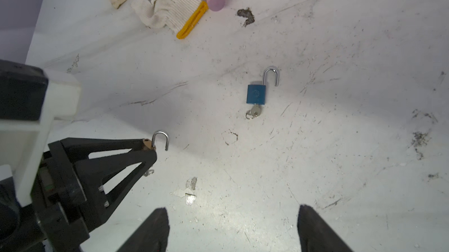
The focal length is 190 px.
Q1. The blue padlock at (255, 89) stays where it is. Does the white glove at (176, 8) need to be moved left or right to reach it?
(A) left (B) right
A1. (B)

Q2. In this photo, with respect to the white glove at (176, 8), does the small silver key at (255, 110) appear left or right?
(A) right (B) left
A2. (A)

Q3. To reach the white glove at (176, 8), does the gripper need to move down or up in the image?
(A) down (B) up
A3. (B)

